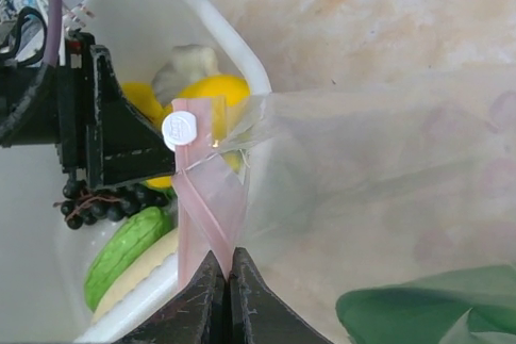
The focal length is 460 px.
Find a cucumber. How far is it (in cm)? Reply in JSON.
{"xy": [146, 227], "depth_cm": 43.2}
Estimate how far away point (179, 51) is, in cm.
45.1
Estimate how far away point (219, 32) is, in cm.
31.0
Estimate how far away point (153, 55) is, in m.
0.48
